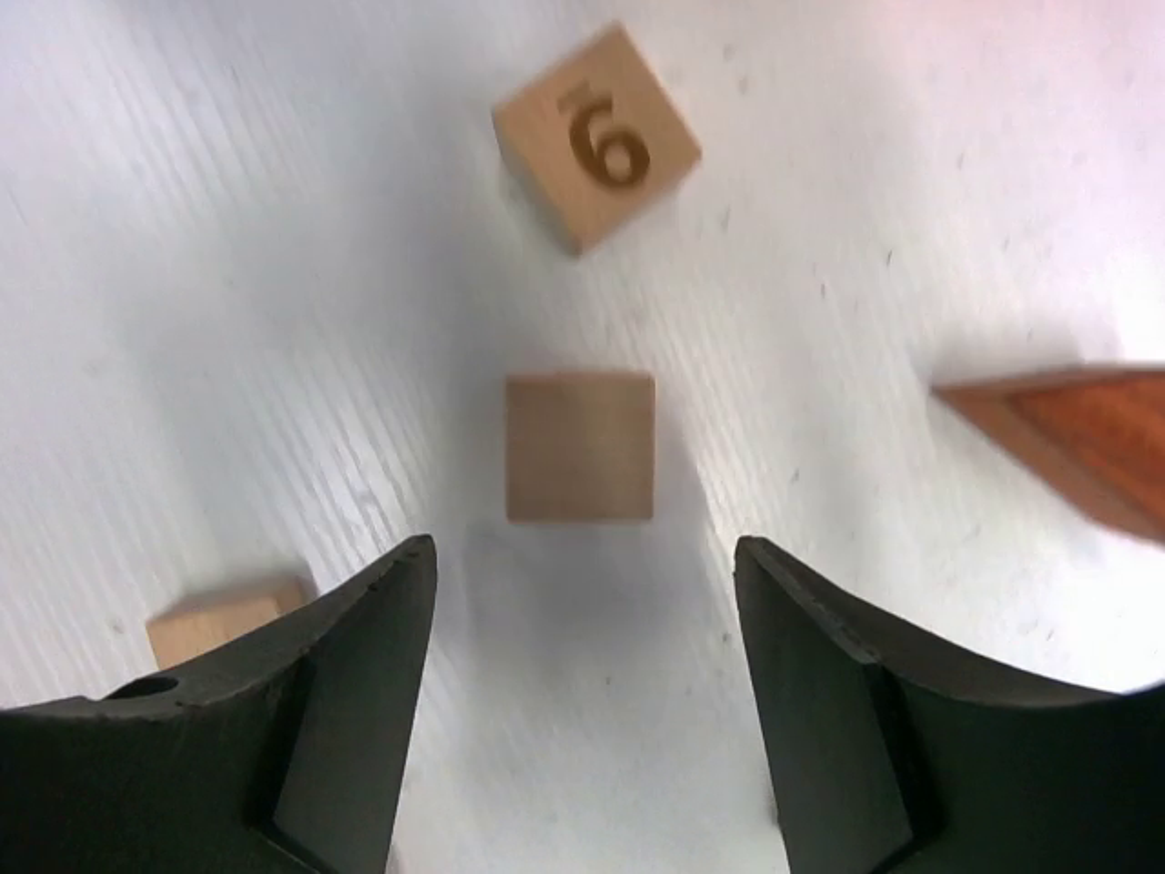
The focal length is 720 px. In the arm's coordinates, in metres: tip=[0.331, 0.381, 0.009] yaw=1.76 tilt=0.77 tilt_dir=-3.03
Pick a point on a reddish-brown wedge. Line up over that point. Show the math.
Reddish-brown wedge: pixel (1074, 437)
Going straight down, the gripper lands at: (590, 534)
Offset right in the picture ≈ 0.103 m
Offset up in the picture ≈ 0.020 m
Picture right, in the arm's axes = (cos(yaw), sin(yaw)) = (cos(1.76), sin(1.76)) = (-0.188, 0.982)
Picture up, in the arm's axes = (-sin(yaw), cos(yaw)) = (-0.982, -0.188)
Move = offset right × picture right + offset up × picture up = 0.103 × (-0.188, 0.982) + 0.020 × (-0.982, -0.188) = (-0.039, 0.097) m
Target = tip + move = (0.331, 0.381) + (-0.039, 0.097) = (0.292, 0.478) m
Length of the move = √((-0.039)² + 0.097²) = 0.105 m
Lined up to begin with (within 0.02 m)? 0.105 ≥ 0.02, so no
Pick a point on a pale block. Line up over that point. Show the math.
Pale block: pixel (219, 621)
Going straight down, the gripper lands at: (590, 534)
Offset right in the picture ≈ -0.082 m
Offset up in the picture ≈ -0.022 m
Picture right, in the arm's axes = (cos(yaw), sin(yaw)) = (cos(1.76), sin(1.76)) = (-0.188, 0.982)
Picture up, in the arm's axes = (-sin(yaw), cos(yaw)) = (-0.982, -0.188)
Move = offset right × picture right + offset up × picture up = -0.082 × (-0.188, 0.982) + (-0.022) × (-0.982, -0.188) = (0.037, -0.076) m
Target = tip + move = (0.331, 0.381) + (0.037, -0.076) = (0.368, 0.305) m
Length of the move = √(0.037² + (-0.076)²) = 0.085 m
Lined up to begin with (within 0.02 m)? 0.085 ≥ 0.02, so no
